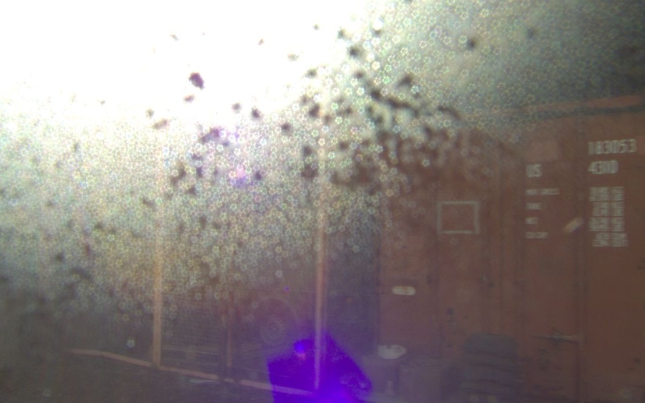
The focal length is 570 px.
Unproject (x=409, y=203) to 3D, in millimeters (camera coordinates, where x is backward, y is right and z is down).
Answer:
(-5700, 835, 22)

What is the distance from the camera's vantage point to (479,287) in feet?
17.6

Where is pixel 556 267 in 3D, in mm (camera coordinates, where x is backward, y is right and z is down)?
(-5098, 1971, 547)

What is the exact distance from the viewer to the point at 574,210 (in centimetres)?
505

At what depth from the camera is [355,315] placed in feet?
19.9

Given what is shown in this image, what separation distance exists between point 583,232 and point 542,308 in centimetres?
71

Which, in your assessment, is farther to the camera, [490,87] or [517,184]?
[490,87]

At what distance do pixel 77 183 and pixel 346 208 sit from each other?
349cm

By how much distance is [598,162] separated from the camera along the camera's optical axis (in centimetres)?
501

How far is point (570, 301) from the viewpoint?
5.02 meters

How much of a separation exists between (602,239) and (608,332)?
0.73 meters

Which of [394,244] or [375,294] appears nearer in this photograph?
[394,244]

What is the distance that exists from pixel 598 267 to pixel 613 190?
611 millimetres

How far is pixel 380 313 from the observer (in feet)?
18.9

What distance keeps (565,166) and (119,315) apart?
5162mm

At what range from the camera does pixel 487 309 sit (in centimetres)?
529

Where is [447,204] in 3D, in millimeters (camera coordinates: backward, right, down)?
(-5518, 1158, 32)

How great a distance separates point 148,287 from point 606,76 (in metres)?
9.96

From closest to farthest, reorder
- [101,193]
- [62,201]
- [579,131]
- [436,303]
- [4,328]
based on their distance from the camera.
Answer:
[579,131] → [436,303] → [4,328] → [62,201] → [101,193]

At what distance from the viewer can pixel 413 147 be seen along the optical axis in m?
5.72

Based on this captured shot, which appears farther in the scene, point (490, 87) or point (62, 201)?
point (490, 87)

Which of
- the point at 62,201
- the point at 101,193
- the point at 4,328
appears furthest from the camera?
the point at 101,193

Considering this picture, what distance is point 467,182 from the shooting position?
546 cm
